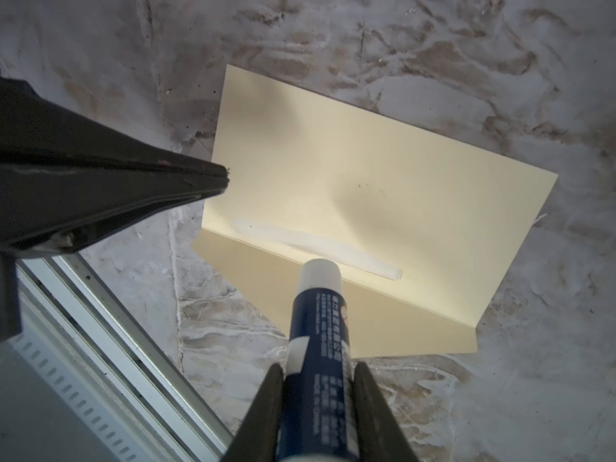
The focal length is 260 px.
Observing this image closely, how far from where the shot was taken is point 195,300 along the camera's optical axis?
0.227m

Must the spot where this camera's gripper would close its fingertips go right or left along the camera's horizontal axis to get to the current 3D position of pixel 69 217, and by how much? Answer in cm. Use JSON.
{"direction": "left", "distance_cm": 7.9}

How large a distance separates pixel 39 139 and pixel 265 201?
121 millimetres

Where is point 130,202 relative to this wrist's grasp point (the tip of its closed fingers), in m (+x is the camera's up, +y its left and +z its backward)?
(0.060, 0.068, -0.004)

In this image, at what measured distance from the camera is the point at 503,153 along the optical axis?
15.6cm

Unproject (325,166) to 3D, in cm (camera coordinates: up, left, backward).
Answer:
(4.1, -1.2, -17.8)

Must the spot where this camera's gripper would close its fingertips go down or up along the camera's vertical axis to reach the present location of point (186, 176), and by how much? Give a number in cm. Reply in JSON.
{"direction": "up", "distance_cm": 7.2}

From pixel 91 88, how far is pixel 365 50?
196 mm

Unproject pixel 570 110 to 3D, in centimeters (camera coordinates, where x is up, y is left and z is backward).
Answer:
(6.6, -15.3, -14.4)

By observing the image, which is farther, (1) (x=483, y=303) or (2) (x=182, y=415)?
(2) (x=182, y=415)

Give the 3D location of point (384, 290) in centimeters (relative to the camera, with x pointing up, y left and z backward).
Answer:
(-4.2, -5.7, -19.2)

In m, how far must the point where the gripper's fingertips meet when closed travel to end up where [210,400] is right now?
0.212

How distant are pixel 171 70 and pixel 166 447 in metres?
0.336

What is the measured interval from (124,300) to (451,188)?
282 millimetres

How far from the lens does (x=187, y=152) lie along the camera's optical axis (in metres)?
0.194

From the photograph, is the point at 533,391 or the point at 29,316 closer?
the point at 533,391

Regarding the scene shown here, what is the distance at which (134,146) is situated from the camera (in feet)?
0.333

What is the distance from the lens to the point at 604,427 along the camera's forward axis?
0.620 feet

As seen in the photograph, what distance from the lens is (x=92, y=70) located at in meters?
0.191

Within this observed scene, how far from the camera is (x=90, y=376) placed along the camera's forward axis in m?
0.269

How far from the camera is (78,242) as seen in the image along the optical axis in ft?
0.396

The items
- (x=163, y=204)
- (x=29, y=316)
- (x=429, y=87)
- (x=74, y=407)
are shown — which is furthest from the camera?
(x=74, y=407)

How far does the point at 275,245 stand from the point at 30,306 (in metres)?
0.252

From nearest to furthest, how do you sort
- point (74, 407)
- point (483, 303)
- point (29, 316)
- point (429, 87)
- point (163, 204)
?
point (163, 204), point (429, 87), point (483, 303), point (29, 316), point (74, 407)

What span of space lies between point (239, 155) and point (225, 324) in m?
0.134

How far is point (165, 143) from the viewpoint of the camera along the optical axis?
195 millimetres
